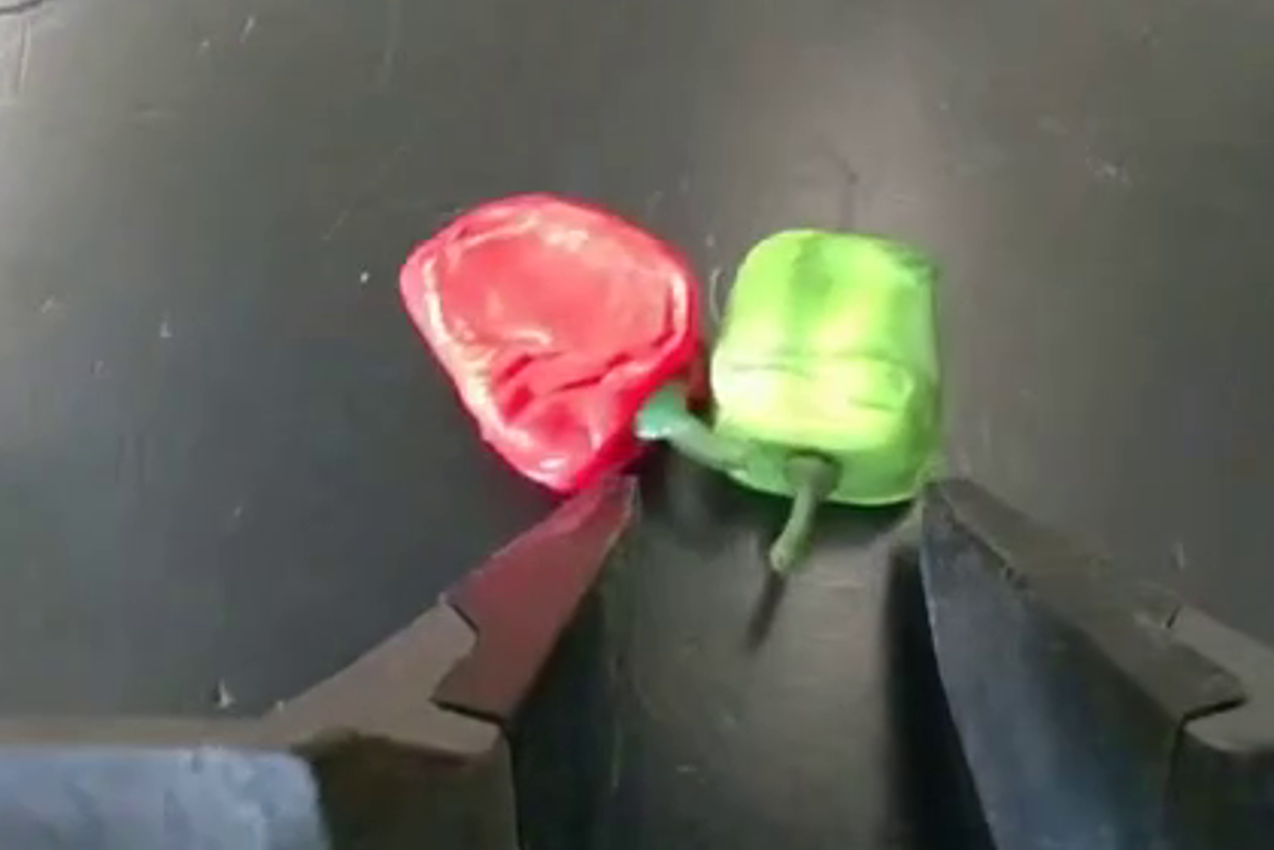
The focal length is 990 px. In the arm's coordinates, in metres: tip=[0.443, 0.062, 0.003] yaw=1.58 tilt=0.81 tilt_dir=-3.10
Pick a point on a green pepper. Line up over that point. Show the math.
Green pepper: at (829, 362)
Spot straight below the gripper: (795, 529)
Error right in the image ≈ 0.004 m
Error up in the image ≈ 0.015 m
Image right, in the arm's axes = (cos(yaw), sin(yaw)) = (cos(1.58), sin(1.58)) = (-0.009, 1.000)
Image up, in the arm's axes = (-sin(yaw), cos(yaw)) = (-1.000, -0.009)
Move = error right * image right + error up * image up = 0.004 * (-0.009, 1.000) + 0.015 * (-1.000, -0.009) = (-0.015, 0.004) m
New position = tip + move = (0.443, 0.062) + (-0.015, 0.004) = (0.428, 0.066) m
Length of the move = sqrt((-0.015)^2 + 0.004^2) = 0.016 m
Lined up before the move (within 0.02 m)? 0.016 < 0.02, so yes
